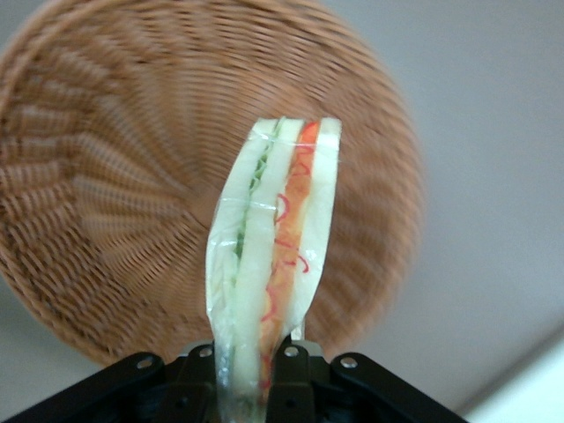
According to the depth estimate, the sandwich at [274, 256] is 5.2 in from the camera.
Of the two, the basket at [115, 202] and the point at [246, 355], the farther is the basket at [115, 202].
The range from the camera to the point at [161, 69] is 9.4 in.
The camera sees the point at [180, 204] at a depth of 10.6 in.
